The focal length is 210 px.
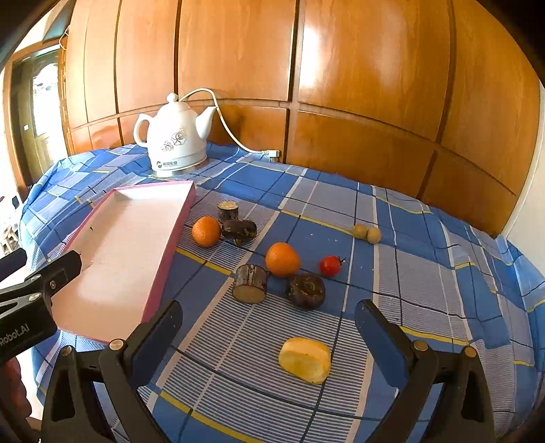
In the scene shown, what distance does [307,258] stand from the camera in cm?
27.6

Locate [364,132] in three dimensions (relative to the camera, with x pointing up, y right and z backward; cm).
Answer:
(25.8, 23.4, -42.4)

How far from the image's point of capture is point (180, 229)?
0.915ft

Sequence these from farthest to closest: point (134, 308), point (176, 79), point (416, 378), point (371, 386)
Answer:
point (176, 79) → point (134, 308) → point (371, 386) → point (416, 378)

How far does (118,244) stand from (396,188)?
0.623 m

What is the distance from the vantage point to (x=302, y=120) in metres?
0.466

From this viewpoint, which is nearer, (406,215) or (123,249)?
(123,249)

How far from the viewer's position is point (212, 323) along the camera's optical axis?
19.2 centimetres

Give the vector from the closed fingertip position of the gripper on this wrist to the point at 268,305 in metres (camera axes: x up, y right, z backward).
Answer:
(-0.035, 0.000, -0.088)

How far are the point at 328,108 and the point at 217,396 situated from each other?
0.569 meters

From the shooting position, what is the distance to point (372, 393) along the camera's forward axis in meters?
0.138

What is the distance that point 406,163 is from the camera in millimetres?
421

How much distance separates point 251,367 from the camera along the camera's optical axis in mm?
161

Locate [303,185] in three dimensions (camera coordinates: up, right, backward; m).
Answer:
(0.113, 0.076, -0.436)

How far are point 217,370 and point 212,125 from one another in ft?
2.028

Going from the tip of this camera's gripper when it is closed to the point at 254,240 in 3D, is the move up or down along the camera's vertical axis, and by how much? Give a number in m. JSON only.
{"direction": "up", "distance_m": 0.034}

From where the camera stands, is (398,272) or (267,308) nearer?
(267,308)

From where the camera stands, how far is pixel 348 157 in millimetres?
478

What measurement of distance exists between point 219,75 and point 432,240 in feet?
2.172

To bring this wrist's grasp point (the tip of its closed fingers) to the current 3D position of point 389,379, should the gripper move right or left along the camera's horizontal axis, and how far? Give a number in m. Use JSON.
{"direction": "right", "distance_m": 0.049}

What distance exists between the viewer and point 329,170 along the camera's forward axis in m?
0.520

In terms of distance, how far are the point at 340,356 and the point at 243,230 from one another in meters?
0.183

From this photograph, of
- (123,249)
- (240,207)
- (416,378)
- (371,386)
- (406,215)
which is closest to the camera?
(416,378)

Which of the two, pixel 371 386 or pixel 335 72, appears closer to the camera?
pixel 371 386

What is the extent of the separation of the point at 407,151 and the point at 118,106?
107.5 cm

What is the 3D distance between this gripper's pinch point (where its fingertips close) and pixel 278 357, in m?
0.080

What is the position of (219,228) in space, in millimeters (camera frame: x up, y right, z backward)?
(12, -63, -265)
